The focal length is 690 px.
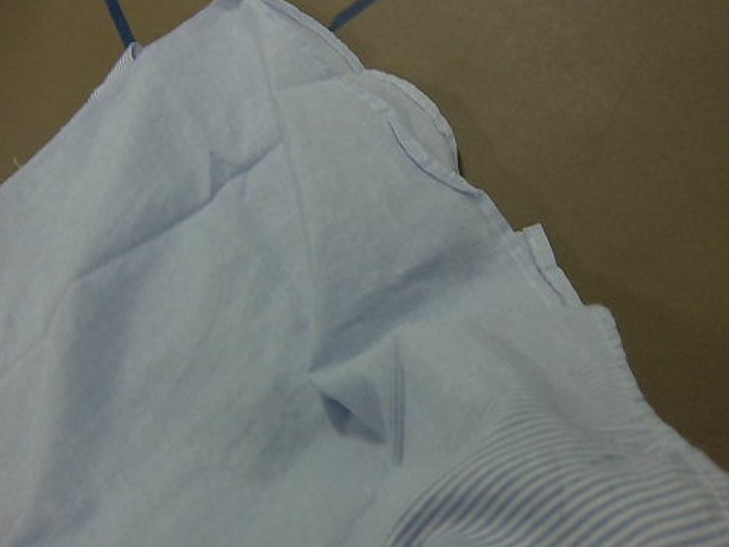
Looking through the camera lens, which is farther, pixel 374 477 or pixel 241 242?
pixel 241 242

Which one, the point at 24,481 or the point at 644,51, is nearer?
the point at 644,51

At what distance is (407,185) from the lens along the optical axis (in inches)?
15.29

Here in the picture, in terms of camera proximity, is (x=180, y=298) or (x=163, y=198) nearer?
(x=180, y=298)

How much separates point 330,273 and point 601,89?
17.7 cm

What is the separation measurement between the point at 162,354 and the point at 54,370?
0.082 meters

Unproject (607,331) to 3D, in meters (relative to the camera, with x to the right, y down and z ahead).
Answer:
(0.113, 0.027, 0.322)

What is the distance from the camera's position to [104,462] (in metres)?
0.413

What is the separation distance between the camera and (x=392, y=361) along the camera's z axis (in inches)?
13.35

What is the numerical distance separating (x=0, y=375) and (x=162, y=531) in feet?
0.564

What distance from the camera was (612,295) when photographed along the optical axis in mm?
329

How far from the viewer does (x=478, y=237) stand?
1.189 ft

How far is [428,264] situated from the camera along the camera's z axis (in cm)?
36.9

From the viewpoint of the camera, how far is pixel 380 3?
1.434ft

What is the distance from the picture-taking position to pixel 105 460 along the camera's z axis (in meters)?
0.413

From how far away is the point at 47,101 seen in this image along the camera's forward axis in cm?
54.2

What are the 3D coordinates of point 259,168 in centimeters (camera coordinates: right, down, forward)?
(-6.6, -6.6, 43.4)

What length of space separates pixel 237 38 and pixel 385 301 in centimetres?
22.7

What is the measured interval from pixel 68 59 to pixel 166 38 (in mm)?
99

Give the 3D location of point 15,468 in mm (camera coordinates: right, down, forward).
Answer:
(-217, 121, 438)

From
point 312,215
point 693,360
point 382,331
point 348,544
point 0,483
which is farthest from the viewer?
point 0,483

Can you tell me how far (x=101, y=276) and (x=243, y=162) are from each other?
12.0cm

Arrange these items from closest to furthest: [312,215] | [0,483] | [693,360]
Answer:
[693,360]
[312,215]
[0,483]
